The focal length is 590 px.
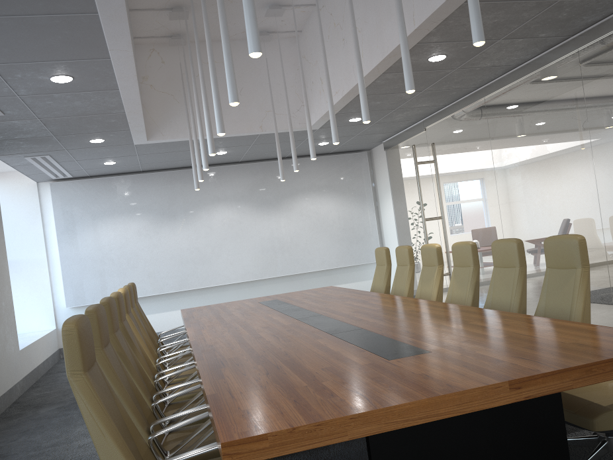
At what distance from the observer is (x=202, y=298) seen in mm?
12324

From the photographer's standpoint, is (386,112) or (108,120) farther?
(386,112)

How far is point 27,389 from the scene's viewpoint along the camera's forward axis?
882 cm

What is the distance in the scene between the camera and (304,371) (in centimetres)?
330

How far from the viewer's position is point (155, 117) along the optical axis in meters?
9.16

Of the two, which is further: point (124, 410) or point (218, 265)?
point (218, 265)

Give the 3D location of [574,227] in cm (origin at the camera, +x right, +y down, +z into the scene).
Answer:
(320, -3, 694)

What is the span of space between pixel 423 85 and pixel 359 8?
1522mm

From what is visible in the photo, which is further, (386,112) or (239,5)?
(386,112)

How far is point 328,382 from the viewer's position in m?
2.96

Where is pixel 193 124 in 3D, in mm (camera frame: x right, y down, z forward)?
(-1521, -1428, 7974)

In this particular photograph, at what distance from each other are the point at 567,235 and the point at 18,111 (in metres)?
5.84

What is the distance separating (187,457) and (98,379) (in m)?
0.62

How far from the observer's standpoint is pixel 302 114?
31.9ft

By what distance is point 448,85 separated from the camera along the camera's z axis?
8.12 metres

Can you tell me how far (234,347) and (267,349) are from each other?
424mm

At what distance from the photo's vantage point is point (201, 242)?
12.2 m

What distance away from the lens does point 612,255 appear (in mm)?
6411

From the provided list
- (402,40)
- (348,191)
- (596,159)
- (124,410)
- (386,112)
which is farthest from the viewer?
(348,191)

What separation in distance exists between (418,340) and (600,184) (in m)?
3.91

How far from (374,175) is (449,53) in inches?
264

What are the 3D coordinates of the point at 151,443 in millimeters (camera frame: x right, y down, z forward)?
(-850, 1173, 3231)

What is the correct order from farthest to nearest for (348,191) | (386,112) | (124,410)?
(348,191), (386,112), (124,410)
